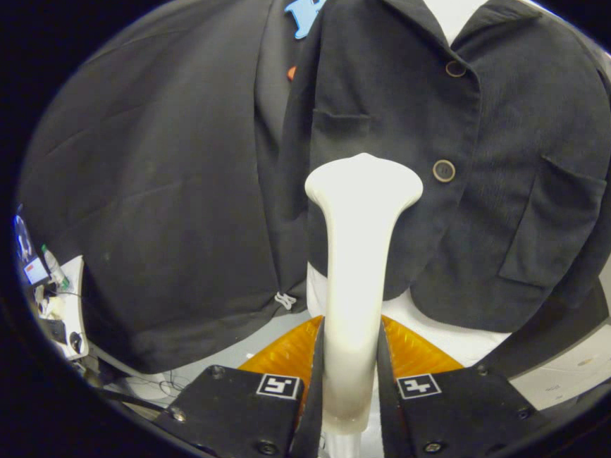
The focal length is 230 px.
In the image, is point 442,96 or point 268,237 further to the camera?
point 268,237

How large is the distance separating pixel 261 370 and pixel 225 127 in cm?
85.0

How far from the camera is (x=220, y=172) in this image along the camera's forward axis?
2.619 feet

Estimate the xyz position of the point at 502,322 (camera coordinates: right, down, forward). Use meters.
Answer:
(0.215, 0.128, 0.162)

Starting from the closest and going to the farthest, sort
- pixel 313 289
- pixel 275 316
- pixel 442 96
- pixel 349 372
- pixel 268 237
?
1. pixel 349 372
2. pixel 442 96
3. pixel 313 289
4. pixel 268 237
5. pixel 275 316

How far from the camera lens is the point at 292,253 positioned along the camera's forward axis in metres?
1.262

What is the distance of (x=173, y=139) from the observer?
618 millimetres

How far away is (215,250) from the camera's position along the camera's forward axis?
37.36 inches

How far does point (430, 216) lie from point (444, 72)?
0.537 feet

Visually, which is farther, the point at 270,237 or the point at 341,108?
the point at 270,237

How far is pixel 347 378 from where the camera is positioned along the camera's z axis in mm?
96

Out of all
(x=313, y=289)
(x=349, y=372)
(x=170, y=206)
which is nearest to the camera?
(x=349, y=372)

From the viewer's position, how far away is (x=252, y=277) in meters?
1.153

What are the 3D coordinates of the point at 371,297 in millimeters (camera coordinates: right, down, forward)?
(36, 45, 120)

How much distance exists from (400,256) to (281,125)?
27.26 inches

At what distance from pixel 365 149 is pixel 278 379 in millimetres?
223

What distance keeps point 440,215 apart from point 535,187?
0.341 ft

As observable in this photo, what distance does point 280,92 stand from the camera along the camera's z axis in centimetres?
66.0

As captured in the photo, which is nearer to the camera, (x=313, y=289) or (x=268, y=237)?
(x=313, y=289)

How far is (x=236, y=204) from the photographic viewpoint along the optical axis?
0.910m

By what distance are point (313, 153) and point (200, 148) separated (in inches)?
25.32

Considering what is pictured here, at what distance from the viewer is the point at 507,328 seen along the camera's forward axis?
15.9 centimetres

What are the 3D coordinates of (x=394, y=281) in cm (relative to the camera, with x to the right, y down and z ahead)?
(9.5, 6.7, 23.0)
